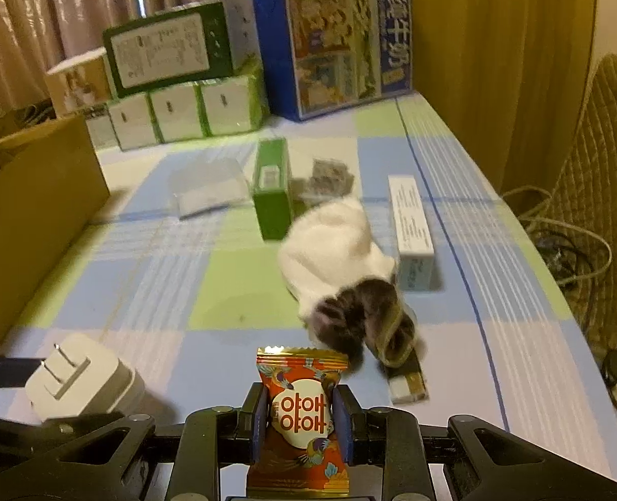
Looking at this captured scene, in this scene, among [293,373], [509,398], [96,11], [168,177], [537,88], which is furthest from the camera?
[96,11]

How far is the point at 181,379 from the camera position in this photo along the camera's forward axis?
0.243m

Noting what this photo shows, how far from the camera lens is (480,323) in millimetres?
265

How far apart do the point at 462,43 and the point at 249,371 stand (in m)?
0.781

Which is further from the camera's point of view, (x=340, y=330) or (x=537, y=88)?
(x=537, y=88)

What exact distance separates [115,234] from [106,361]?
25.8 centimetres

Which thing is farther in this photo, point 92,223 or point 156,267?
point 92,223

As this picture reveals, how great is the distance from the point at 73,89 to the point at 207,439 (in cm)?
71.1

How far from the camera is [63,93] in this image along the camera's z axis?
553mm

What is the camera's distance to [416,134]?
0.544m

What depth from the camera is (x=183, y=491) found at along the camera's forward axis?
0.055 metres

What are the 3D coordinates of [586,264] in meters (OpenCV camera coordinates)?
(0.624, 0.007, 0.684)

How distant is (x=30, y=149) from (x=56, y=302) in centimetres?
16.8

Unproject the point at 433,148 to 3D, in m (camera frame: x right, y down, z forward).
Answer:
(0.175, -0.149, 0.506)

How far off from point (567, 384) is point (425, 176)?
296 millimetres

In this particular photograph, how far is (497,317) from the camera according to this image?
26.8cm

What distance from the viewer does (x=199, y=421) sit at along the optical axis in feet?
0.276

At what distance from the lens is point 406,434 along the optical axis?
0.257ft

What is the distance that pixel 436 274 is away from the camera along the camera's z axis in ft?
1.020

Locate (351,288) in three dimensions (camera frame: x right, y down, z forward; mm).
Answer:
(29, 25, 253)

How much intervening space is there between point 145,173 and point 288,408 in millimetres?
484

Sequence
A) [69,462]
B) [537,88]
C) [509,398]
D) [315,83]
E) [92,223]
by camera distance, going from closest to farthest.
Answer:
1. [69,462]
2. [509,398]
3. [92,223]
4. [315,83]
5. [537,88]
